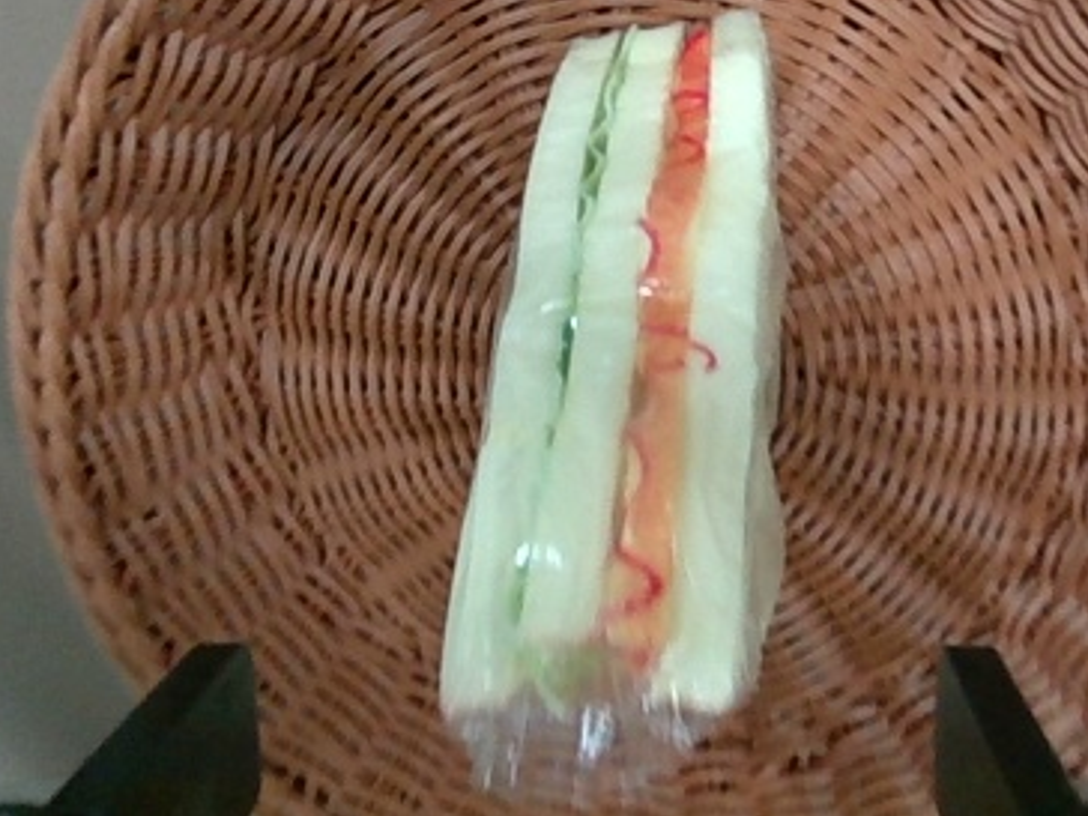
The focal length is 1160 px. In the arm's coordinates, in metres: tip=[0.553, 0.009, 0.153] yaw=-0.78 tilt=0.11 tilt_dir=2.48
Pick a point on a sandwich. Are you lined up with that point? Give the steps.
Sandwich: pixel (617, 381)
Going straight down, the gripper lands at: (635, 584)
Offset right in the image ≈ -0.006 m
Offset up in the image ≈ 0.028 m
Image right, in the arm's axes = (cos(yaw), sin(yaw)) = (cos(-0.78), sin(-0.78)) = (0.711, -0.703)
Image up, in the arm's axes = (-sin(yaw), cos(yaw)) = (0.703, 0.711)
Move = offset right × image right + offset up × image up = -0.006 × (0.711, -0.703) + 0.028 × (0.703, 0.711) = (0.015, 0.024) m
Target = tip + move = (0.553, 0.009) + (0.015, 0.024) = (0.568, 0.033) m
Length of the move = √(0.015² + 0.024²) = 0.028 m
Lined up (within 0.02 m)? 0.028 ≥ 0.02, so no
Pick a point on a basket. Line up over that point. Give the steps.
Basket: pixel (267, 162)
Going straight down, the gripper lands at: (635, 584)
Offset right in the image ≈ -0.111 m
Offset up in the image ≈ 0.062 m
Image right, in the arm's axes = (cos(yaw), sin(yaw)) = (cos(-0.78), sin(-0.78)) = (0.711, -0.703)
Image up, in the arm's axes = (-sin(yaw), cos(yaw)) = (0.703, 0.711)
Move = offset right × image right + offset up × image up = -0.111 × (0.711, -0.703) + 0.062 × (0.703, 0.711) = (-0.035, 0.122) m
Target = tip + move = (0.553, 0.009) + (-0.035, 0.122) = (0.518, 0.131) m
Length of the move = √((-0.035)² + 0.122²) = 0.127 m
Lined up to begin with (within 0.02 m)? 0.127 ≥ 0.02, so no
